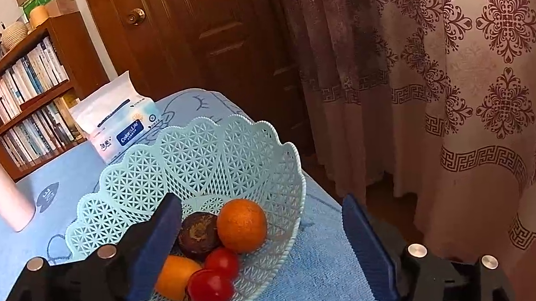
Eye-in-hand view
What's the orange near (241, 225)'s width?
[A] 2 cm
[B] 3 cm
[B]

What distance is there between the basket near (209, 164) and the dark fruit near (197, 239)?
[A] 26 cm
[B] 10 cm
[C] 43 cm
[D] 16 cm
[B]

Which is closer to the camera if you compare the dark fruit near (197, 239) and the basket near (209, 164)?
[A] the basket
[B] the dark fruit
[B]

